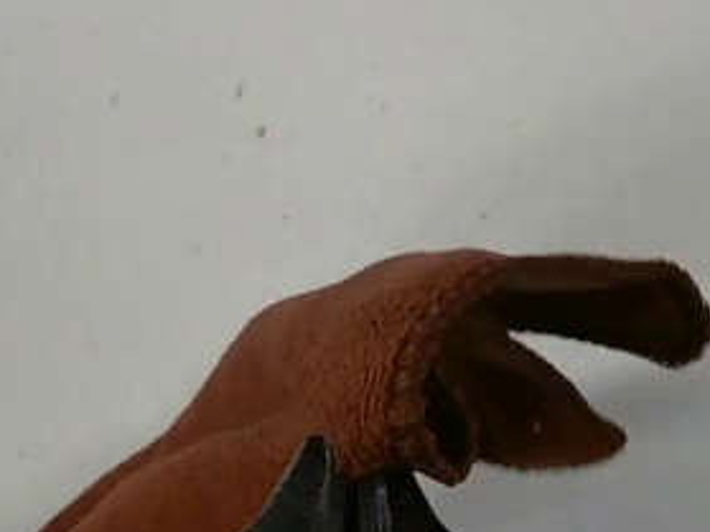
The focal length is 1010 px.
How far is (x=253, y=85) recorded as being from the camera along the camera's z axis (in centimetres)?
51.1

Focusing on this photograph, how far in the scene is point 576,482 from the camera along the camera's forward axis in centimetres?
40.1

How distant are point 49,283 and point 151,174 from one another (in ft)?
0.324

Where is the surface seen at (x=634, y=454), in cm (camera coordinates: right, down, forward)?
(11.0, 7.4, 39.0)

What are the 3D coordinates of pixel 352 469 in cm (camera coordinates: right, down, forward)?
(0.0, 2.6, 12.7)

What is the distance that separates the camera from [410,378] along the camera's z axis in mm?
133

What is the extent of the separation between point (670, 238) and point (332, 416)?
0.924ft

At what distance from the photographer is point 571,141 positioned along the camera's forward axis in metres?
0.416

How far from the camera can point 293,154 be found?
49.4cm

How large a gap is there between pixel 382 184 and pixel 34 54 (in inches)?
10.36

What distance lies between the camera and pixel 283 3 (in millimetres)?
504

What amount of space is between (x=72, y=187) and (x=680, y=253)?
34.8cm

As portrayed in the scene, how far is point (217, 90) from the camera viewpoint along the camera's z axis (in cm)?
52.4

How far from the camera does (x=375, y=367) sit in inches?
5.36

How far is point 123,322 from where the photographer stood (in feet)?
1.801

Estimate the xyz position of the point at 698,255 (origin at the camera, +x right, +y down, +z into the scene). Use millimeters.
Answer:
(132, -4, 383)
